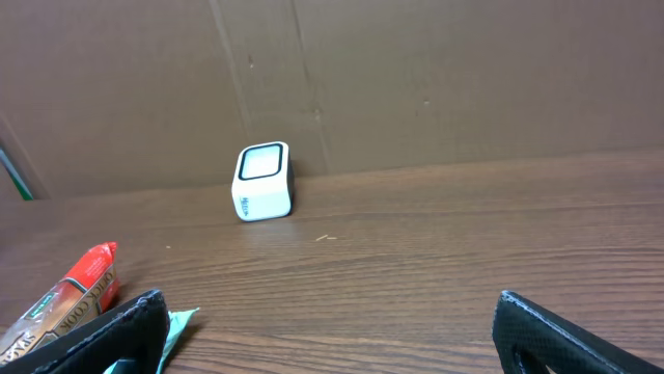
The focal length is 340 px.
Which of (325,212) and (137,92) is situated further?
(137,92)

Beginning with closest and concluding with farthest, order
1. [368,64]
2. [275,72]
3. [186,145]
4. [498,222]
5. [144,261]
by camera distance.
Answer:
[498,222] < [144,261] < [368,64] < [275,72] < [186,145]

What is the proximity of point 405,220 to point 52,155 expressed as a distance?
871mm

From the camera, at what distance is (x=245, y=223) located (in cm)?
54.1

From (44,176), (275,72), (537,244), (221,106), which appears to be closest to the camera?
(537,244)

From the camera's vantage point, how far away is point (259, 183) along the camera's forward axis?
52.2 centimetres

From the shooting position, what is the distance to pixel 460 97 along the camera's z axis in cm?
55.0

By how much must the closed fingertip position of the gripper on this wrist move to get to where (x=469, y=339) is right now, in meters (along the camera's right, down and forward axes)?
(0.119, 0.095, 0.188)

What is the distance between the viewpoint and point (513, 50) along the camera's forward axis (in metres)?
0.503

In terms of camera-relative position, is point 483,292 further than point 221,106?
No

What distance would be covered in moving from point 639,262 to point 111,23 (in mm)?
860

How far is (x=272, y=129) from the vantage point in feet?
2.138

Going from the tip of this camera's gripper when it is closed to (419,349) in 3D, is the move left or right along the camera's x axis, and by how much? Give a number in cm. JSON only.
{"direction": "right", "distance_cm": 7.7}

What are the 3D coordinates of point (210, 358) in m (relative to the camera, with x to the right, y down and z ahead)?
(-0.112, 0.163, 0.315)

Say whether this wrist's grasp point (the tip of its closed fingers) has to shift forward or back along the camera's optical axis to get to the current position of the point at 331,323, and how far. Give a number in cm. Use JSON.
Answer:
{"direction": "forward", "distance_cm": 23.1}

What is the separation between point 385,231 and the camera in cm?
45.0

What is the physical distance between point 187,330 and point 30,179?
0.842m

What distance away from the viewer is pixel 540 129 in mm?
545

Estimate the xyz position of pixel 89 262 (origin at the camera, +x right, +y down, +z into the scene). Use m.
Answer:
(-0.280, 0.090, 0.390)

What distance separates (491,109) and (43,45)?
87.6 centimetres

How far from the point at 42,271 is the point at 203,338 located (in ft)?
1.214

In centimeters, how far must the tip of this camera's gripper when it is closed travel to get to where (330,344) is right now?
23.6

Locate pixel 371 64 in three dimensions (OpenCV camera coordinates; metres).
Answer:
(0.071, -0.200, 0.558)

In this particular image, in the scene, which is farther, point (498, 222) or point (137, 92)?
point (137, 92)

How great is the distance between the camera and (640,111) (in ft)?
1.647

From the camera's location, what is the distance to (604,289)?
30.1 cm

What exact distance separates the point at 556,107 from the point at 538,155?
0.081m
